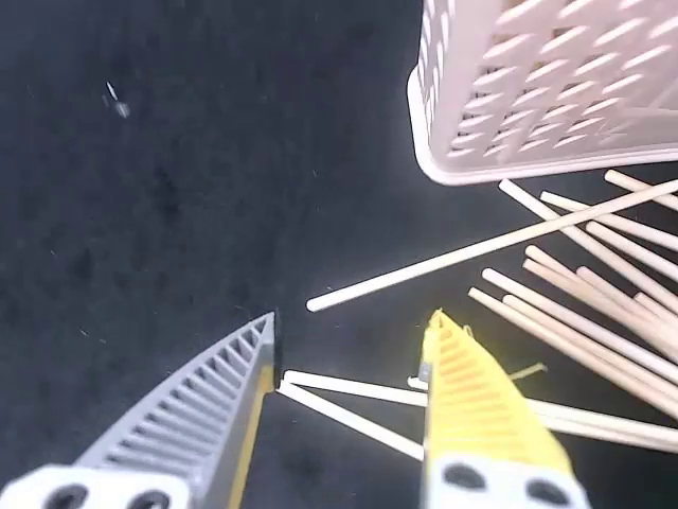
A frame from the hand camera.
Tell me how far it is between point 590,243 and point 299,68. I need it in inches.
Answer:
That's roughly 7.0 in.
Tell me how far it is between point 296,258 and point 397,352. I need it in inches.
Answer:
That's roughly 2.7 in.
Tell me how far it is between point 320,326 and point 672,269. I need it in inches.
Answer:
That's roughly 6.7 in.
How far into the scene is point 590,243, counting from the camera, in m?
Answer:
It's roughly 0.236 m from the lens.
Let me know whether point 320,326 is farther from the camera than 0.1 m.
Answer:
Yes
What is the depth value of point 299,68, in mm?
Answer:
Estimated at 273 mm.
